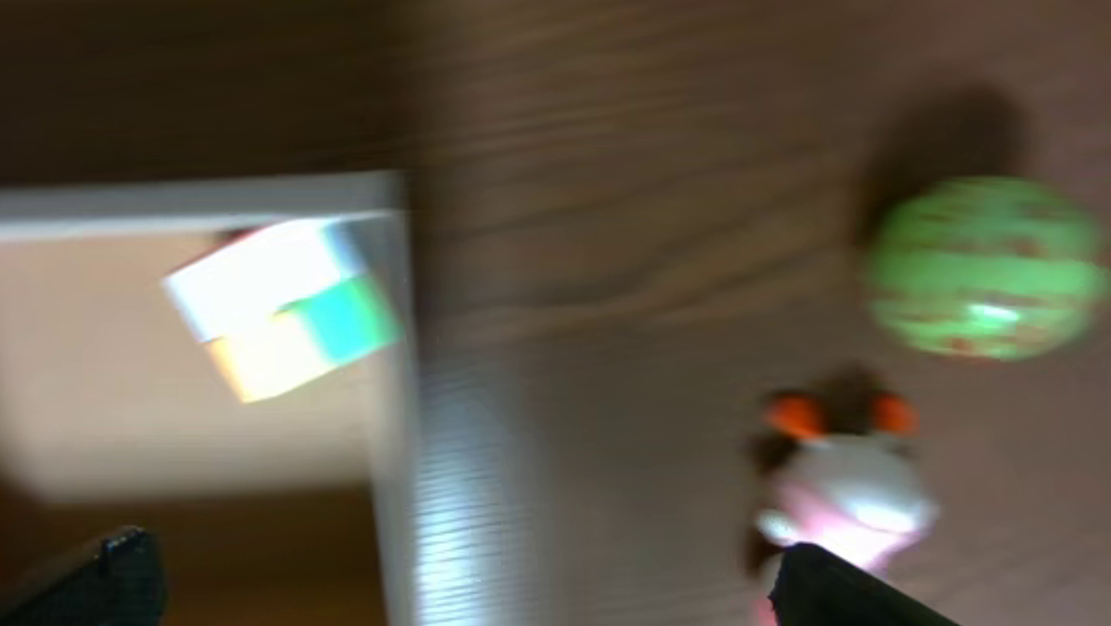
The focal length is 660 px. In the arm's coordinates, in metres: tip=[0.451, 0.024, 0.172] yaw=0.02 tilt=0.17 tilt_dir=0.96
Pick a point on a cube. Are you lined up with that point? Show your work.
Cube: pixel (284, 308)
Spot straight below the gripper: (422, 306)
Gap right in the image: about -0.045 m
Gap up in the image: about 0.012 m
Image right, in the arm's axes = (cos(yaw), sin(yaw)) = (cos(0.02), sin(0.02)) = (1.000, 0.020)
Image up, in the arm's axes = (-sin(yaw), cos(yaw)) = (-0.020, 1.000)
Move = gap right * image right + gap up * image up = -0.045 * (1.000, 0.020) + 0.012 * (-0.020, 1.000) = (-0.045, 0.011) m
Target = tip + move = (0.451, 0.024) + (-0.045, 0.011) = (0.406, 0.035) m
Length of the move = sqrt((-0.045)^2 + 0.011^2) = 0.046 m
Lined up (within 0.02 m)? 0.046 >= 0.02, so no
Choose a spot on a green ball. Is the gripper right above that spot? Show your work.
Green ball: pixel (985, 266)
Spot straight below the gripper: (422, 306)
Gap right in the image: about 0.185 m
Gap up in the image: about 0.024 m
Image right, in the arm's axes = (cos(yaw), sin(yaw)) = (cos(0.02), sin(0.02)) = (1.000, 0.020)
Image up, in the arm's axes = (-sin(yaw), cos(yaw)) = (-0.020, 1.000)
Move = gap right * image right + gap up * image up = 0.185 * (1.000, 0.020) + 0.024 * (-0.020, 1.000) = (0.185, 0.028) m
Target = tip + move = (0.451, 0.024) + (0.185, 0.028) = (0.636, 0.052) m
Length of the move = sqrt(0.185^2 + 0.028^2) = 0.187 m
Lined up (within 0.02 m)? 0.187 >= 0.02, so no
